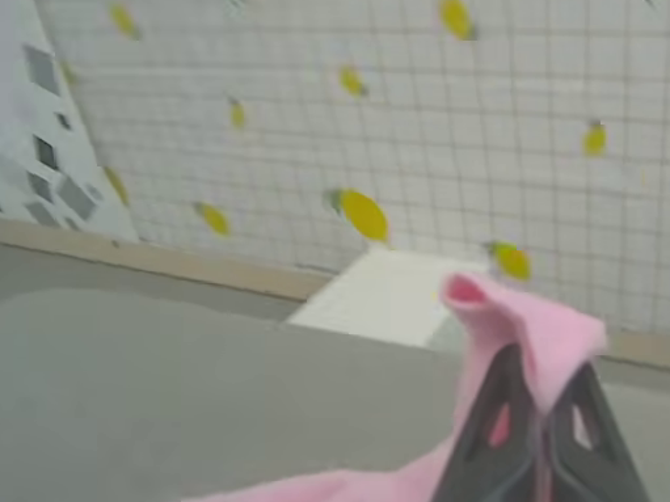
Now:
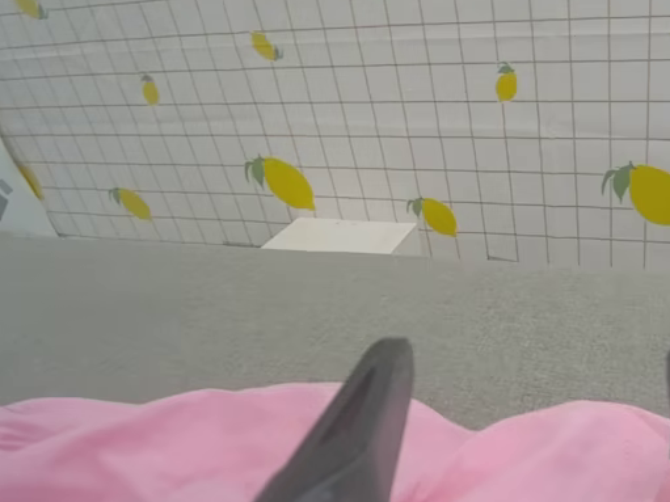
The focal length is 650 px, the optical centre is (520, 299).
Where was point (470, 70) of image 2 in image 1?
[557, 122]
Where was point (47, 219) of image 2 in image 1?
[132, 225]
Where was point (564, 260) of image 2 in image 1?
[639, 315]
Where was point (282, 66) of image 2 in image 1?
[368, 103]
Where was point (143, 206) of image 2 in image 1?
[223, 222]
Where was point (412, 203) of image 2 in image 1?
[487, 246]
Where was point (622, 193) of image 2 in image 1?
out of view
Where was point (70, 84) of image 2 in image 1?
[161, 102]
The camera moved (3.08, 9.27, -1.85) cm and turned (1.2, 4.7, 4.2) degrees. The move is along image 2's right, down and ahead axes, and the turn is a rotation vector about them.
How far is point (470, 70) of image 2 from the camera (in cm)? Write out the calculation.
Match in image 1: (557, 122)
Lens distortion: small
With the camera's turn undone = (557, 122) rotated by (-1.2, -4.7, -4.2) degrees = (491, 136)
Shift in y = 136 - 70 = 66 px
Pixels from centre = 136 - 299 = -163 px
Depth = (focal length * move down - pixels from centre * move ahead) / shift = (650 * 9.27 - (-163) * (-1.85)) / 66 = (6025.5 - 301.55) / 66 = 5723.95 / 66 = 86.7 cm
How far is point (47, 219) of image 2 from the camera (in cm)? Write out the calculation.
Match in image 1: (132, 225)
Lens distortion: too large to triangulate
Depth ~ 123.6 cm
